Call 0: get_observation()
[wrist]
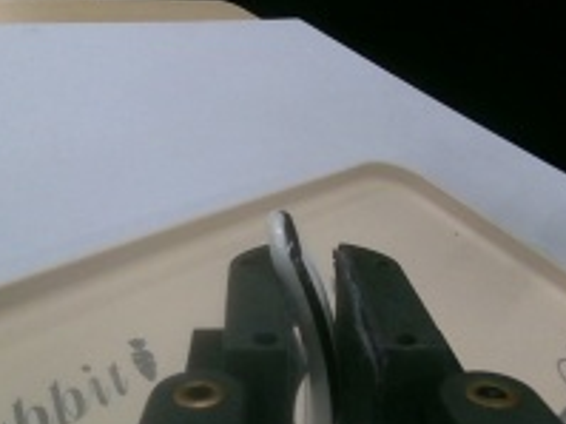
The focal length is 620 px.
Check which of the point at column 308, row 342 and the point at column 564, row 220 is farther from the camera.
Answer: the point at column 564, row 220
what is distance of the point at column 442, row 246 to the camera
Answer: ~37 cm
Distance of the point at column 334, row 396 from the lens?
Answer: ~9 cm
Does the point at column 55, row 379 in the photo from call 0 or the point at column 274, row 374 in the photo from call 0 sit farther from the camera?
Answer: the point at column 55, row 379 in the photo from call 0
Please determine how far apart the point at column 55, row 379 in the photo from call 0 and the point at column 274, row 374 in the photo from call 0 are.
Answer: ~15 cm
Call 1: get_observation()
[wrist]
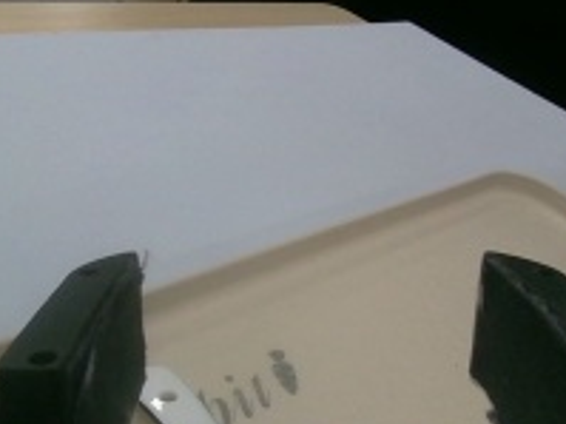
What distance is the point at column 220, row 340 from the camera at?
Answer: ~22 cm
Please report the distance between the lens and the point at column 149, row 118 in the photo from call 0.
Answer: ~37 cm
